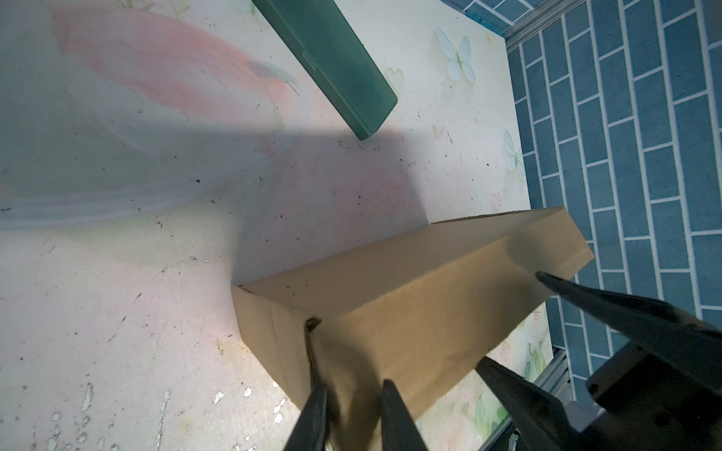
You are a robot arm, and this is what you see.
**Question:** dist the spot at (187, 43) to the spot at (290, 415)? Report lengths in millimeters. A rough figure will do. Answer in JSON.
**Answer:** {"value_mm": 335}

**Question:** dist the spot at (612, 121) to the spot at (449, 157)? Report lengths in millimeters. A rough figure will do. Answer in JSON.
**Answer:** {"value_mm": 392}

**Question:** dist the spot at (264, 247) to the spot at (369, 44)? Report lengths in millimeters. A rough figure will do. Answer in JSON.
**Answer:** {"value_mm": 297}

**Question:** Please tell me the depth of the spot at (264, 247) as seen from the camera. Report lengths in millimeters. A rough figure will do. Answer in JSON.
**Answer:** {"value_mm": 247}

